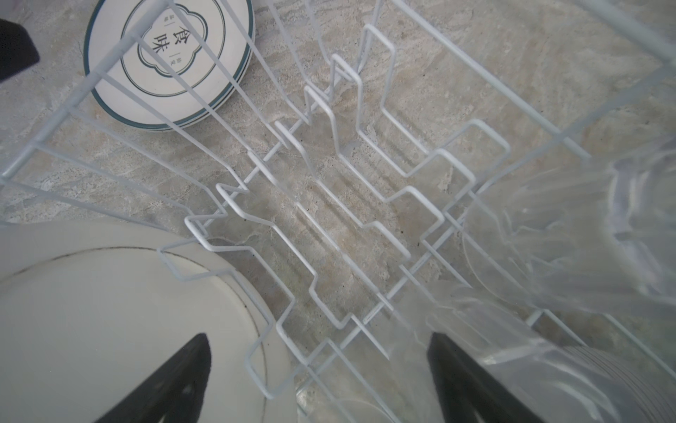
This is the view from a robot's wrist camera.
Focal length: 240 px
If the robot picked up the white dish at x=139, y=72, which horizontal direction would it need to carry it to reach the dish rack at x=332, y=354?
right
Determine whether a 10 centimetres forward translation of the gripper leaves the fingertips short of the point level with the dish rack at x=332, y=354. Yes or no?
no
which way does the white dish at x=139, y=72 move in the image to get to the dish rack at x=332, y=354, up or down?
down
